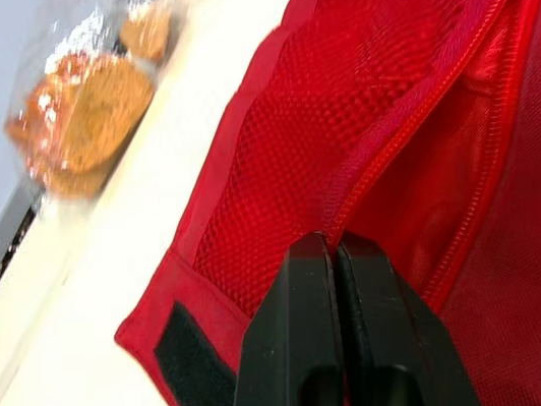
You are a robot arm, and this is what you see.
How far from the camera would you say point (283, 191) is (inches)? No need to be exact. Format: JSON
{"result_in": 5}
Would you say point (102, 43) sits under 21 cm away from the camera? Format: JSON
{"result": false}
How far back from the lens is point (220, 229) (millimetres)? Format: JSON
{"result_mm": 144}
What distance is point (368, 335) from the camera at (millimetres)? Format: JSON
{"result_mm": 61}
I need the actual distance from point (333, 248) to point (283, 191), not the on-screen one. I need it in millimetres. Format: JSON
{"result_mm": 51}
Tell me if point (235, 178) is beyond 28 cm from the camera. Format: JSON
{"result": false}
